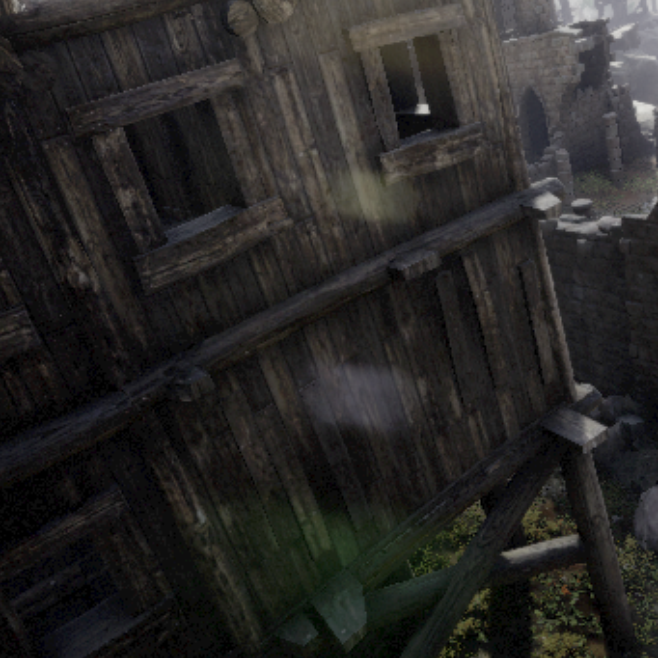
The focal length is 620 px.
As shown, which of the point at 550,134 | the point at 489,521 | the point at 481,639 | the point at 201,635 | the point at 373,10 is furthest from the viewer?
the point at 550,134

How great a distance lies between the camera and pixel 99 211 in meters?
4.60

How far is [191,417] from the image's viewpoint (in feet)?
17.2

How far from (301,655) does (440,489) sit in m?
2.15

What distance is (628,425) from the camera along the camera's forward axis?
42.2ft

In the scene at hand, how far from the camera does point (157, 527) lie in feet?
17.4

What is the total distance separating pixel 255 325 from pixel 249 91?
1.92m

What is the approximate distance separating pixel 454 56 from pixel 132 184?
3.28 m

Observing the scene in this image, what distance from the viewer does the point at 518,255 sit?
6.74 metres

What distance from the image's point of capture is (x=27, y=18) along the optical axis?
406 centimetres

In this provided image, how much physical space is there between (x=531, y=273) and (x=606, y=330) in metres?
8.49

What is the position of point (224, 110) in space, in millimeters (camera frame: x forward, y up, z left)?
(4814, 1734, 817)

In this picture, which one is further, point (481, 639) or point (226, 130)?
point (481, 639)

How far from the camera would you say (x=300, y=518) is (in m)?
5.88

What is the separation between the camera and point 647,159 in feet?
102

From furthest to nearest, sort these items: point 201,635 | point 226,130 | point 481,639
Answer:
point 481,639 → point 201,635 → point 226,130

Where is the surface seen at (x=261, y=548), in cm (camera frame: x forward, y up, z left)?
(583, -197, 60)

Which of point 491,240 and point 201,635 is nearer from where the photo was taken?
point 201,635

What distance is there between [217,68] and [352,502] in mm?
4079

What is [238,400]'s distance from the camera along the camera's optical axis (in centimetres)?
538

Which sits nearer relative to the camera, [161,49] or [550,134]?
[161,49]

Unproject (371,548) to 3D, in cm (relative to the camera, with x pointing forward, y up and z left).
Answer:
(647, -221, -45)

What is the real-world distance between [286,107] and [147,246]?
1.63 meters
